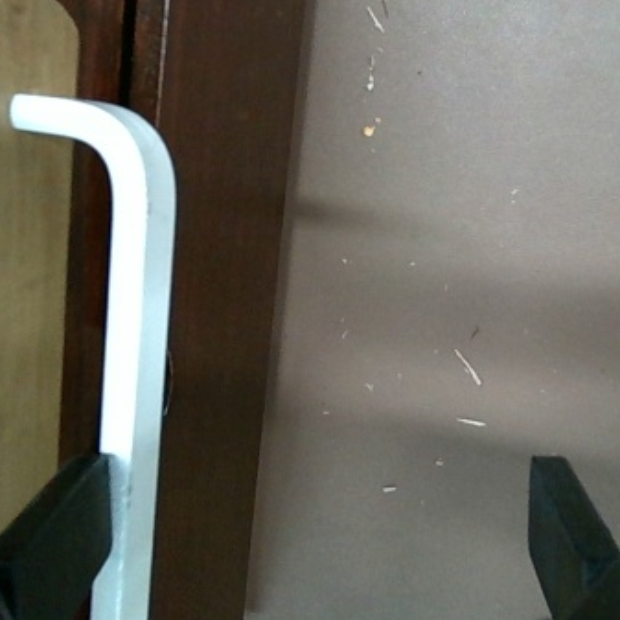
How should I move — left/right, up/down — so the gripper aims at the white loop handle at x=138, y=311?
About 0.034 metres left and 0.044 metres up.
Give the two-axis move, ignoring depth, that centers the gripper on the pale brass-coloured plate at x=21, y=273.
Approximately 0.062 metres left and 0.050 metres up.
Depth of the pale brass-coloured plate at x=21, y=273 from the viewer?
Depth: 0.150 metres.
